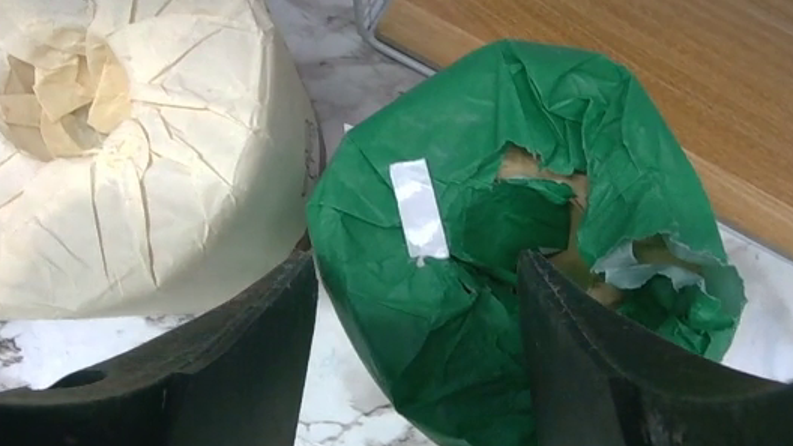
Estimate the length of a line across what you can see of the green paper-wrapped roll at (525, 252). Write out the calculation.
Physical size: about 9.6 cm
Endpoints: (364, 361), (679, 149)
Size in the image = sqrt((679 - 364)^2 + (361 - 149)^2) = 380 px
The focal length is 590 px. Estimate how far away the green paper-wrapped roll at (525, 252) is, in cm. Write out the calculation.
Depth = focal length * physical size / size in the image = 590 * 9.6 / 380 = 14.9 cm
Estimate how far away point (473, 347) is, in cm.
14.3
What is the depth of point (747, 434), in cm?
4.4
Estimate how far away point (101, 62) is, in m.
0.16
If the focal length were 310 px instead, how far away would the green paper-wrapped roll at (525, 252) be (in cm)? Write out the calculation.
Depth = focal length * physical size / size in the image = 310 * 9.6 / 380 = 7.8 cm
